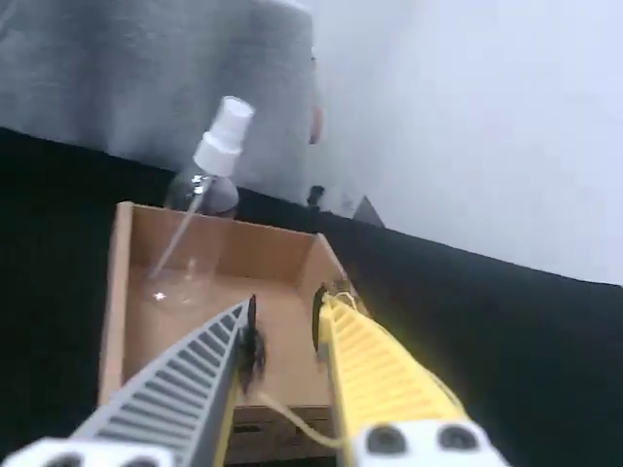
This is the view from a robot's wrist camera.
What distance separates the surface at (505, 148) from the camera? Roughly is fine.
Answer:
96 centimetres.
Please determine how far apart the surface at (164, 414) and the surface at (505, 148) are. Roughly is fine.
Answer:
102 centimetres.
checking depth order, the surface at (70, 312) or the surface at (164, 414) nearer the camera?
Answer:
The surface at (164, 414).
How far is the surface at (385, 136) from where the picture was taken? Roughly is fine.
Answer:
135 centimetres.
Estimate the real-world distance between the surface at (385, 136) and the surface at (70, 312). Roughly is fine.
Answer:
119 centimetres.
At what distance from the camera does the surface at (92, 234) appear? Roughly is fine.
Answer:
34 centimetres.
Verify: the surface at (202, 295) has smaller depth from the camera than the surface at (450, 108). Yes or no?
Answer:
Yes.
